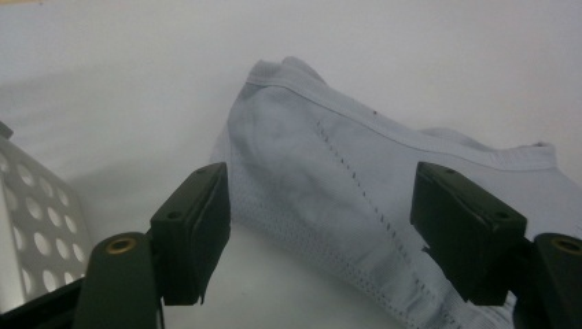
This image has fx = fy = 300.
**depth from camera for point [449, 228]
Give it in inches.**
About 3.2 inches.

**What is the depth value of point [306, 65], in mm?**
About 230 millimeters.

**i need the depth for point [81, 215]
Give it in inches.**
About 6.4 inches.

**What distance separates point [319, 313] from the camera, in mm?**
About 173 millimeters.

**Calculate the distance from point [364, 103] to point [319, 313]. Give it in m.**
About 0.153 meters.

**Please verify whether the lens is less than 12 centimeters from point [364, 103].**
No.

